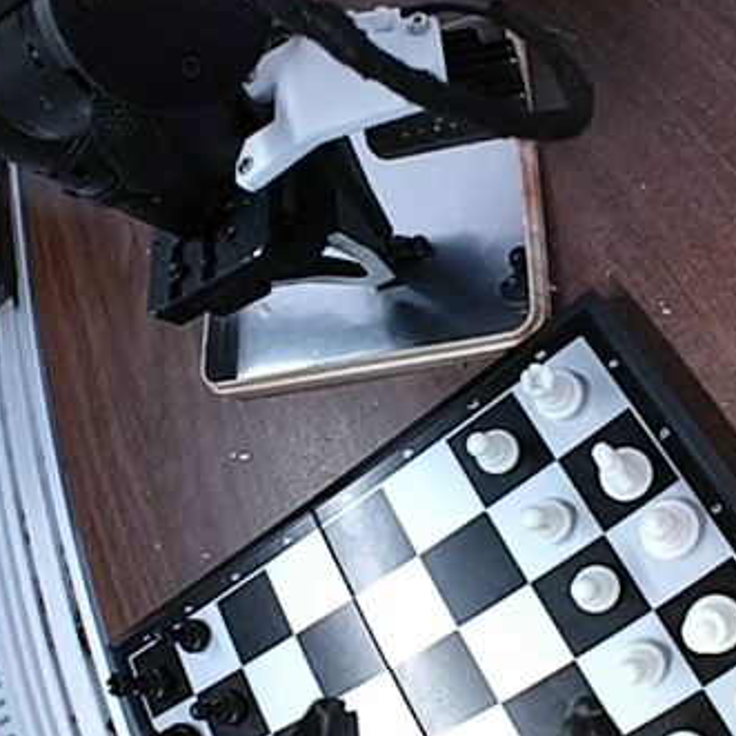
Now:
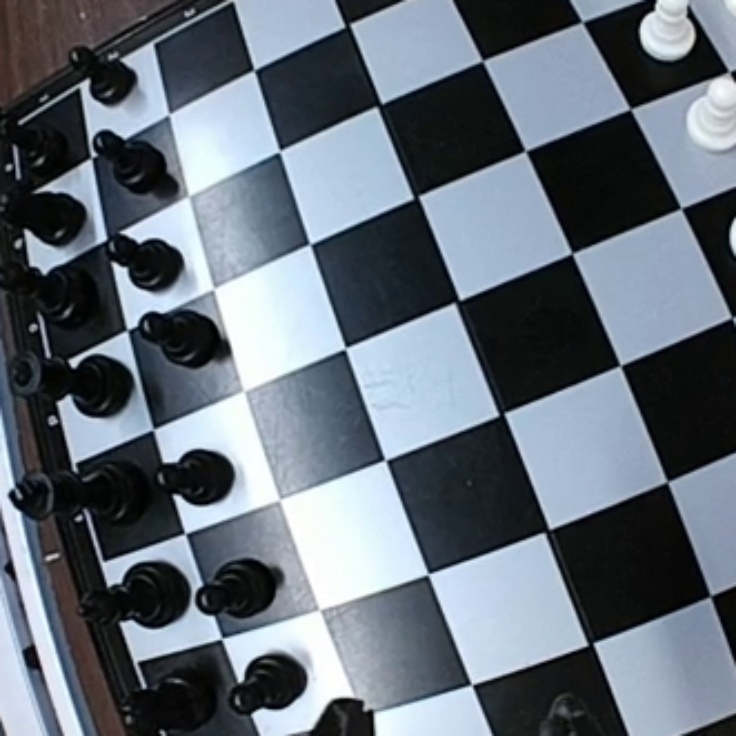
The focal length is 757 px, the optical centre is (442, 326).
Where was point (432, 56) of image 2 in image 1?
[420, 624]
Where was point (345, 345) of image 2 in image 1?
out of view
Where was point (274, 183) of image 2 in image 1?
hidden
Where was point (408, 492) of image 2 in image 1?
out of view
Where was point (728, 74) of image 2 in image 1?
[651, 612]
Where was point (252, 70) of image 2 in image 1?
[292, 634]
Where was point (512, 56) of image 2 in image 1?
[479, 620]
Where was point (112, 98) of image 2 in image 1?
[197, 648]
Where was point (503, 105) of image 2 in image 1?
[478, 665]
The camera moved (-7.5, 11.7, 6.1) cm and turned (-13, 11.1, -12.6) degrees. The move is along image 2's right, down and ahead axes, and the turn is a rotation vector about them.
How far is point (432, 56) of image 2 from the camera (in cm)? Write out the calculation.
Match in image 1: (420, 624)
Lens distortion: too large to triangulate
Estimated depth ≈ 21.1 cm
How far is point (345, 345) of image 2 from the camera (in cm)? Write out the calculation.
Match in image 1: out of view, so can't triangulate
Estimated depth ≈ 20.0 cm
